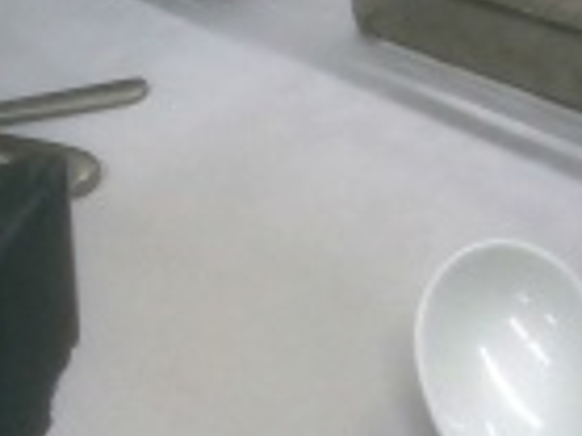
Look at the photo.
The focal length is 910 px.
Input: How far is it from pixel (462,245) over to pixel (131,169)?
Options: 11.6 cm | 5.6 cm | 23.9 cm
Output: 11.6 cm
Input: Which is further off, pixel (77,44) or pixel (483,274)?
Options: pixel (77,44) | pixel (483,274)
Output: pixel (77,44)
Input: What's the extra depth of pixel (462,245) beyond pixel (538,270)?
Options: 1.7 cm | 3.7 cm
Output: 3.7 cm
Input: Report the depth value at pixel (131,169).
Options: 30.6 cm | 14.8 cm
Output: 30.6 cm
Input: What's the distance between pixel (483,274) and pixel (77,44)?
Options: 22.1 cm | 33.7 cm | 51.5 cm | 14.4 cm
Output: 22.1 cm
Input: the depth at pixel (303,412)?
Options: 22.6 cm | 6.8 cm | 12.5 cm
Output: 22.6 cm
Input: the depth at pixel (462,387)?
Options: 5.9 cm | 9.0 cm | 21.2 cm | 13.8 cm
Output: 21.2 cm
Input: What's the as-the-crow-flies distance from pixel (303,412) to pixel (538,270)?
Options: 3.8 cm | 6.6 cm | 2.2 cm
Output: 6.6 cm
